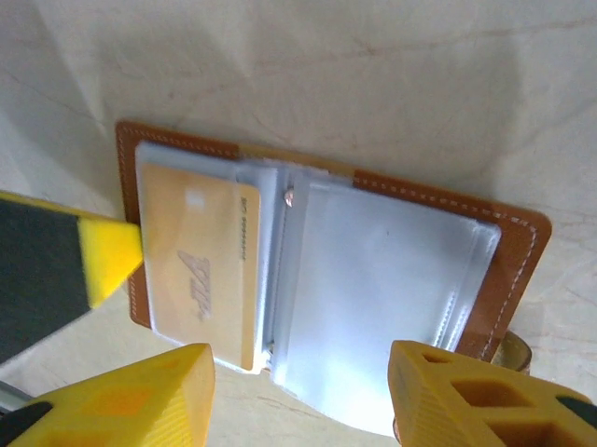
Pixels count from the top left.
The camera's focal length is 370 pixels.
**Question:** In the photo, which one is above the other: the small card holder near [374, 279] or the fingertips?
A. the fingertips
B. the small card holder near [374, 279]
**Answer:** B

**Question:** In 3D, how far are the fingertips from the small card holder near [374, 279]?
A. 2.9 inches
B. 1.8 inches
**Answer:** B

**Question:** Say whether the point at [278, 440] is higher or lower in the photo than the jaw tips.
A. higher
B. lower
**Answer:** B

